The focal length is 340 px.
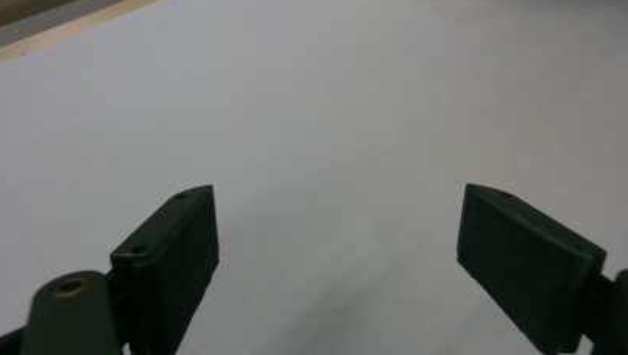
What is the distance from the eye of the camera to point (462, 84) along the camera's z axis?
222 millimetres

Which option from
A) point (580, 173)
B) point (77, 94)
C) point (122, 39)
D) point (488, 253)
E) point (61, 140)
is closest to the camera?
point (488, 253)

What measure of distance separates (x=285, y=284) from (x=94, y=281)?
0.300 feet

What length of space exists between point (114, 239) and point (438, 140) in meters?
0.181

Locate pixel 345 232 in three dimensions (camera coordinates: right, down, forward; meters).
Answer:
(0.015, 0.026, 0.160)

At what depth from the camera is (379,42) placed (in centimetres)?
26.2

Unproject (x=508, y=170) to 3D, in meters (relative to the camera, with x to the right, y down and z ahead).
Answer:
(0.100, -0.004, 0.175)

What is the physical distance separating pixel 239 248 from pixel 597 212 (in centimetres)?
16.7

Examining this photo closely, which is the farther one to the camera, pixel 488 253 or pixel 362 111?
pixel 362 111

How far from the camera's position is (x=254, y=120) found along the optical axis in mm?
217

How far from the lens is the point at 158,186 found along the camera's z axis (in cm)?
18.9

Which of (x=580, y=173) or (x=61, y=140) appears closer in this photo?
(x=580, y=173)

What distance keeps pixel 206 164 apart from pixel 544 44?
249 millimetres

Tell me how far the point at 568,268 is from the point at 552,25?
0.875ft

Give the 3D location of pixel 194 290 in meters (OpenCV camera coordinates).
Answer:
(-0.030, 0.028, 0.082)

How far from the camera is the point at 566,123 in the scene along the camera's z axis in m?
0.192

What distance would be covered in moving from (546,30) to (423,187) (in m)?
0.183

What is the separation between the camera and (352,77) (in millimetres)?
237

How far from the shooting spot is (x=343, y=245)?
156mm

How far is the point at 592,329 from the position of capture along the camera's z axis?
6.4 cm

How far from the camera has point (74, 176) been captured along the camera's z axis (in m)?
0.199

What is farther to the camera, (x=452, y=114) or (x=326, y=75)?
(x=326, y=75)

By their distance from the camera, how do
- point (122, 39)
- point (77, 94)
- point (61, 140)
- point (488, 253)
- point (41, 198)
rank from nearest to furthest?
point (488, 253), point (41, 198), point (61, 140), point (77, 94), point (122, 39)
